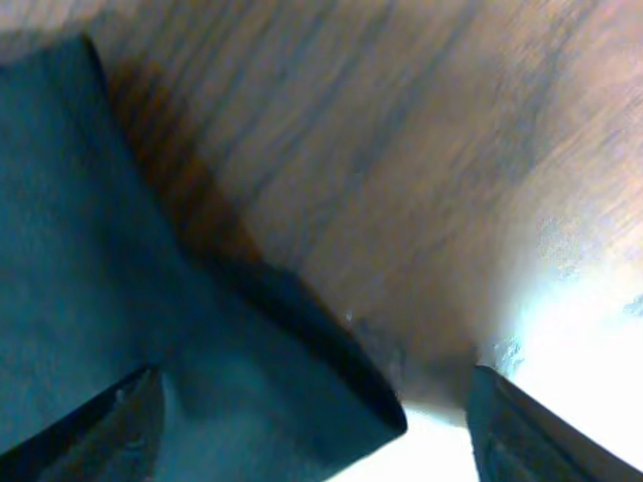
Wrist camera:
Query: Compared with the jaws, is the dark fabric at 50,293 on the left or the right?
Result: left
Query: Looking down the gripper's axis, how far ahead of the tips is the dark fabric at 50,293 (centimeters)?
Result: 1.9
